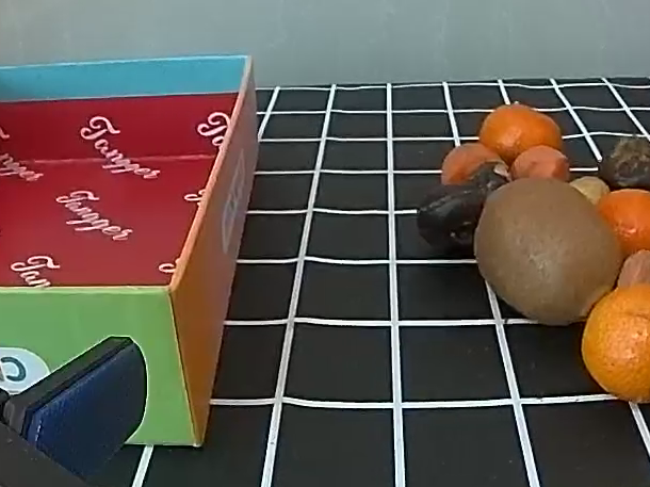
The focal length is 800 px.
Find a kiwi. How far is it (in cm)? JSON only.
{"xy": [549, 253], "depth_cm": 28.1}
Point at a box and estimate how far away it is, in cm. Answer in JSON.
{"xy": [39, 214], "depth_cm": 37.0}
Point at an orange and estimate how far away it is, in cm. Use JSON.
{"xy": [632, 334], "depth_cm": 23.8}
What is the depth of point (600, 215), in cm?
29.8
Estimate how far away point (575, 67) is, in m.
0.615
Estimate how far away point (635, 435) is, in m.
0.237
